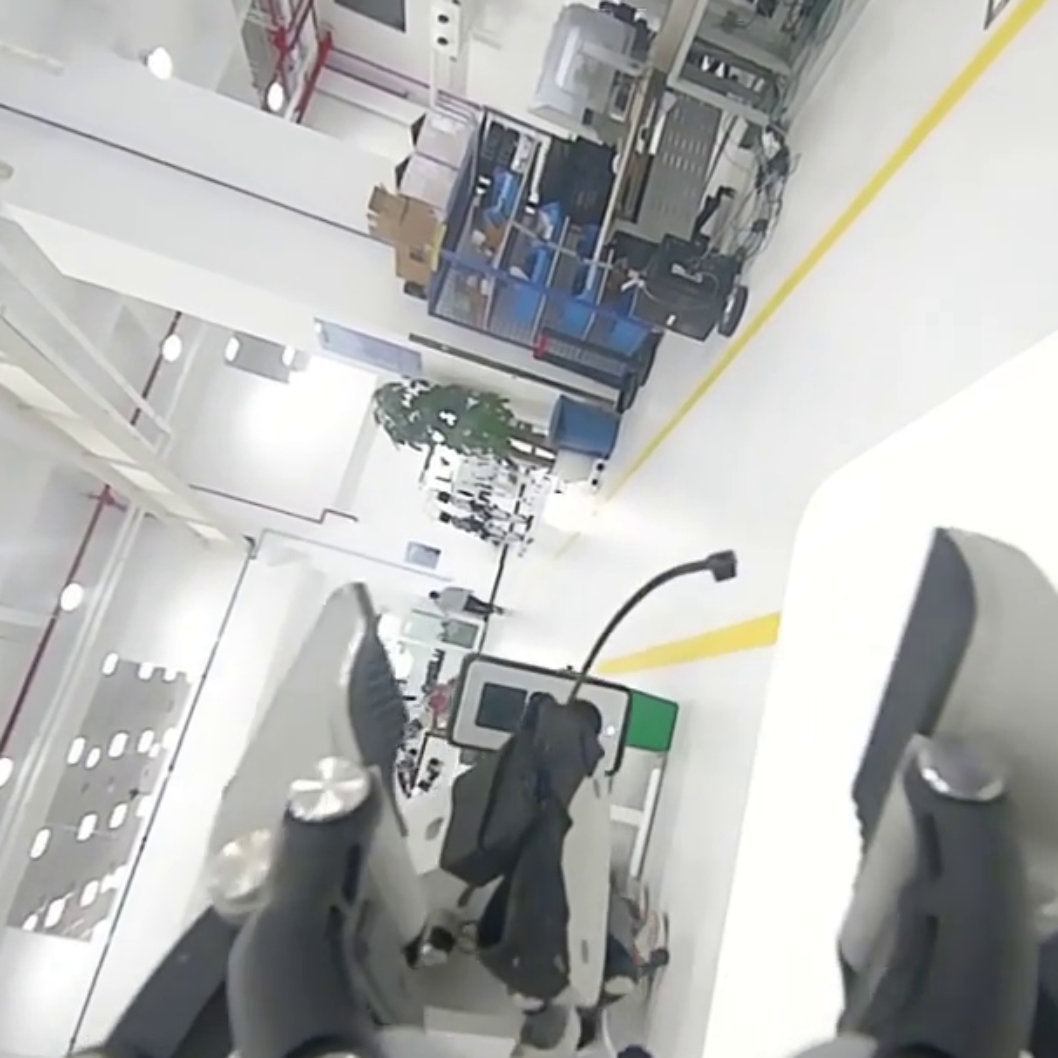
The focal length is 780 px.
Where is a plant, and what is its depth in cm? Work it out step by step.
Location: (419, 419)
Edges: (374, 410), (524, 427)
Size in the image = √((524 - 374)² + (427 - 410)²) = 151 px
Real size ≈ 122.1 cm
Depth = focal length · real size / size in the image = 780 · 122.1 / 151 = 630.7 cm
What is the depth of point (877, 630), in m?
0.488
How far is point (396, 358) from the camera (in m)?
5.668
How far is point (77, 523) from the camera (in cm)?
664.0
